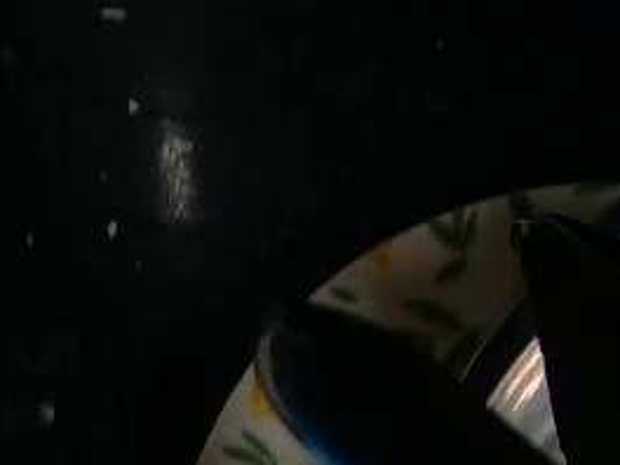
How far is the spot at (189, 90) from me, looking through this camera, in cm? Roughly is fine.

Roughly 24 cm

How far is the spot at (506, 339) from me, looking through this camera, in cm? Roughly is fine.

Roughly 16 cm

How far is the spot at (419, 48) from me, looking through this camera, in cm? Roughly is fine.

Roughly 25 cm

How far is the spot at (268, 71) from me, looking through this camera, in cm? Roughly is fine.

Roughly 24 cm

How far is the spot at (250, 329) from me, looking through this camera, in cm? Roughly is fine.

Roughly 21 cm

How far is the spot at (311, 189) from me, looking through this camera, in cm? Roughly is fine.

Roughly 23 cm

The spot at (301, 459) is how far from the camera, in cm? Roughly is fine.

Roughly 19 cm

